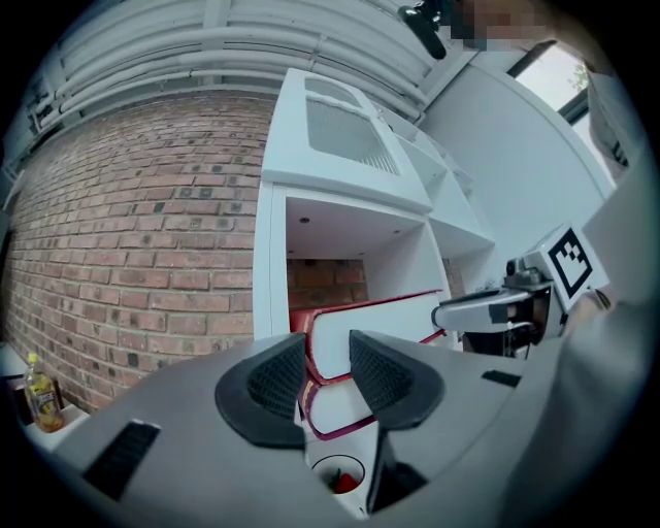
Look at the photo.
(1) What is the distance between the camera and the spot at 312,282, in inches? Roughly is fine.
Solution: 18
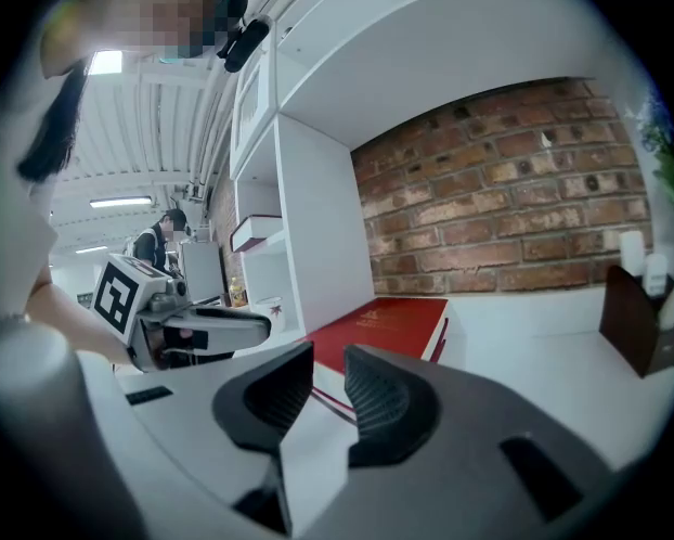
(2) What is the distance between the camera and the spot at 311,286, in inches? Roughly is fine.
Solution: 11
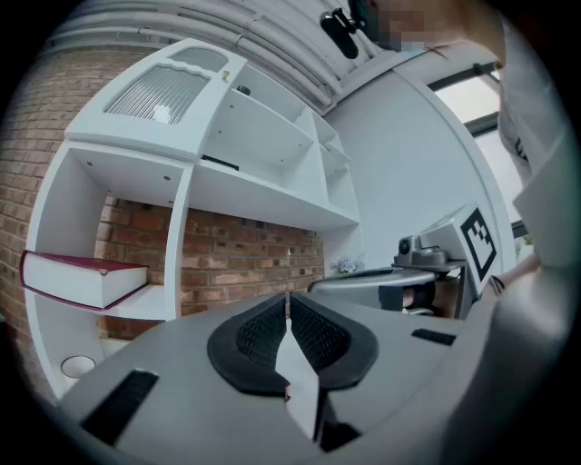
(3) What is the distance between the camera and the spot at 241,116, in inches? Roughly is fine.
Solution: 15
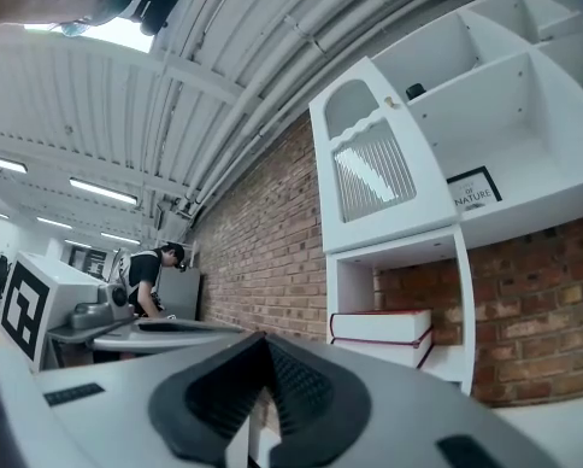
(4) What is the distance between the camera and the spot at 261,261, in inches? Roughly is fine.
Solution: 48
